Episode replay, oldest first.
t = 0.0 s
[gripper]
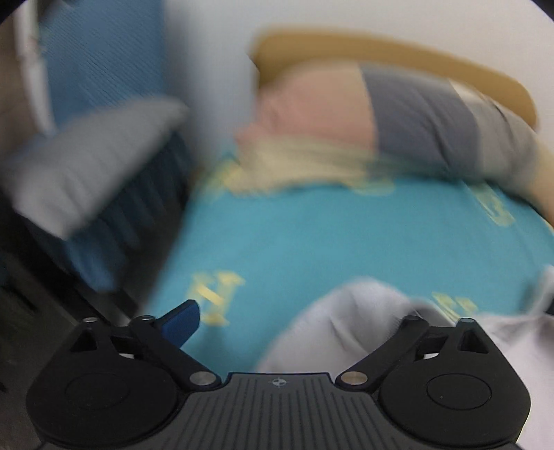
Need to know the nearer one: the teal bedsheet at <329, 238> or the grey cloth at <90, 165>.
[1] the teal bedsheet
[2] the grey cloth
1
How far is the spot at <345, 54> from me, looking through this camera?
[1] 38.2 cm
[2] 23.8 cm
1
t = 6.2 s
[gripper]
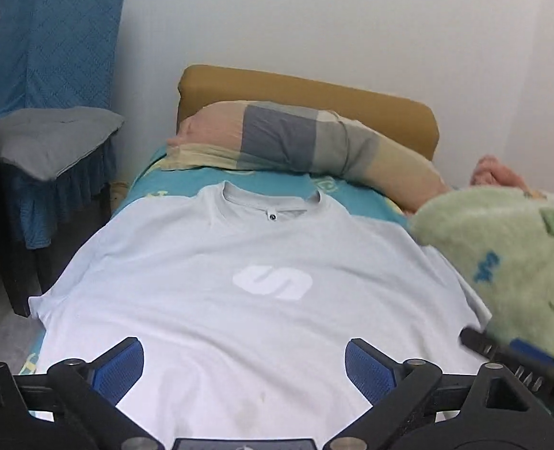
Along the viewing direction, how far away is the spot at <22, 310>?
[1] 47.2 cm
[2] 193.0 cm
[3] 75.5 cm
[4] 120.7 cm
3
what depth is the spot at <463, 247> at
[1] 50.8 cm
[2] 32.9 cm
1
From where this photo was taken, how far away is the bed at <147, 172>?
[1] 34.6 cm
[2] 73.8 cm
2
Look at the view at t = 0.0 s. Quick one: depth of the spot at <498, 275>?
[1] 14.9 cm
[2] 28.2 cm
1
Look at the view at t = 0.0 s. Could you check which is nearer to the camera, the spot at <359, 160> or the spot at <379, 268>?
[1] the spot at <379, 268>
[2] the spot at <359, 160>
1
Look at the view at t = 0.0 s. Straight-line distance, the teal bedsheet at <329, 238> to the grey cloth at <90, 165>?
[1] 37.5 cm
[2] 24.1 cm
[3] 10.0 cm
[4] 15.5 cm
1
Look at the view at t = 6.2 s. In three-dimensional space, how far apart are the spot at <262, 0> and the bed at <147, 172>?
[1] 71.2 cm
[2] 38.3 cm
1
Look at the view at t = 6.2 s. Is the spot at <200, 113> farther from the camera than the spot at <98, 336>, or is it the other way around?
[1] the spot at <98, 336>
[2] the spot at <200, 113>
2
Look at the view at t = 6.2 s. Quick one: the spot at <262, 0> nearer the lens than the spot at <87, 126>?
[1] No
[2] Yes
1
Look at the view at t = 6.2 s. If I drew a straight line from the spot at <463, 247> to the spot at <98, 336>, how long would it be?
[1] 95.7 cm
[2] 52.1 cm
2
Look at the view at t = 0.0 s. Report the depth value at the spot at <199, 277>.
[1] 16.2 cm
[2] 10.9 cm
1
